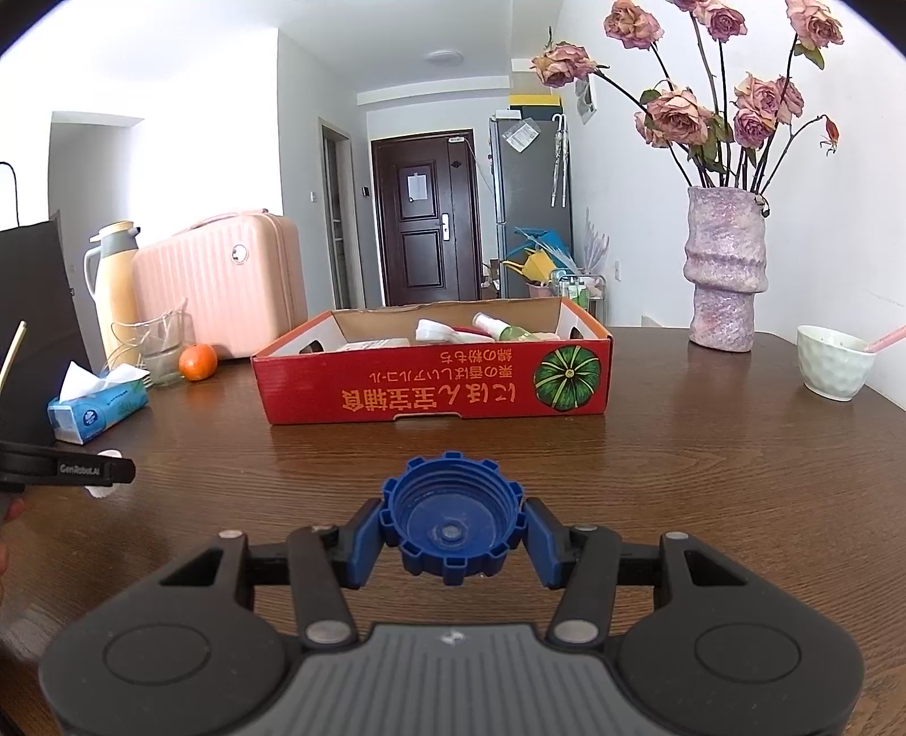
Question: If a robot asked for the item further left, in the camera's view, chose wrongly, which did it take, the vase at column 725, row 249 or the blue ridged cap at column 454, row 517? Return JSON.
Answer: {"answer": "the vase"}

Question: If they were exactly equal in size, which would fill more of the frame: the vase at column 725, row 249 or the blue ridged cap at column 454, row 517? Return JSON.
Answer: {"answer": "the blue ridged cap"}

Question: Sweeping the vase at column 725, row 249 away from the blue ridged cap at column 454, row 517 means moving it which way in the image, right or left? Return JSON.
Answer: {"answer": "right"}

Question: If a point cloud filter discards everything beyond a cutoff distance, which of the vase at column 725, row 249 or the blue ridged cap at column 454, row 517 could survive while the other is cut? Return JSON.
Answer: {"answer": "the blue ridged cap"}

